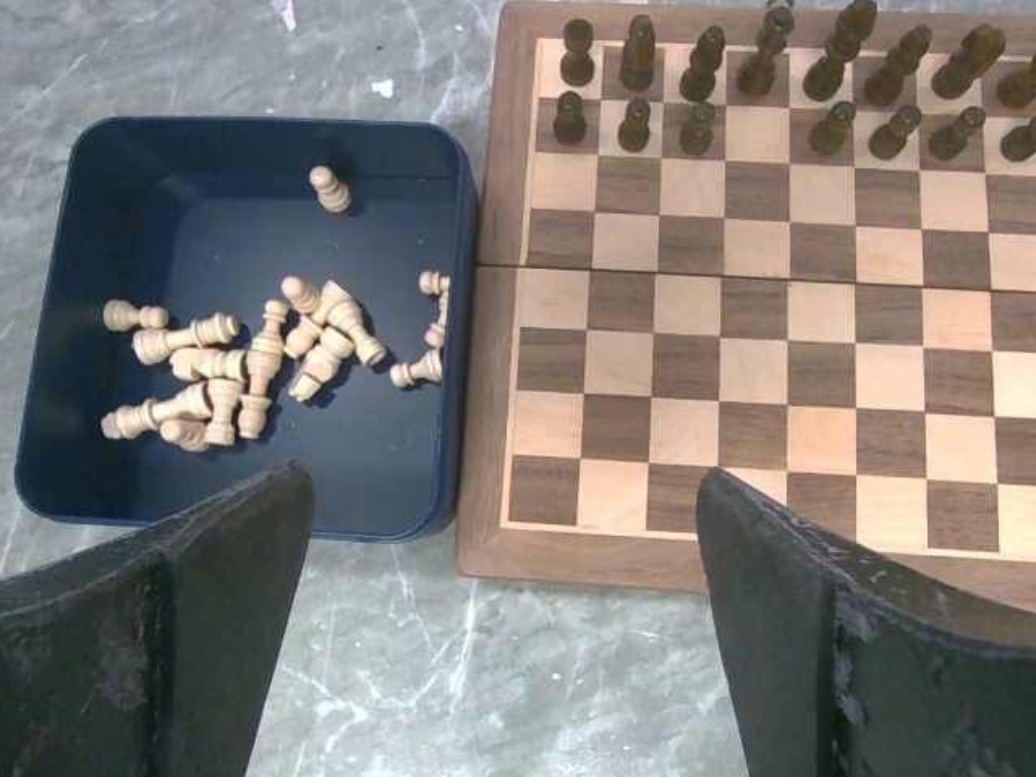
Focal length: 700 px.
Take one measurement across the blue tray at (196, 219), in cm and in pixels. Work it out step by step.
True span ≈ 19.1 cm
Opposite edges: (42, 310), (469, 336)
Apparent span = √((469 - 42)² + (336 - 310)²) = 428 px
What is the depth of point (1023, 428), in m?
0.308
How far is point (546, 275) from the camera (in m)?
0.330
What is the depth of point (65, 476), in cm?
31.6
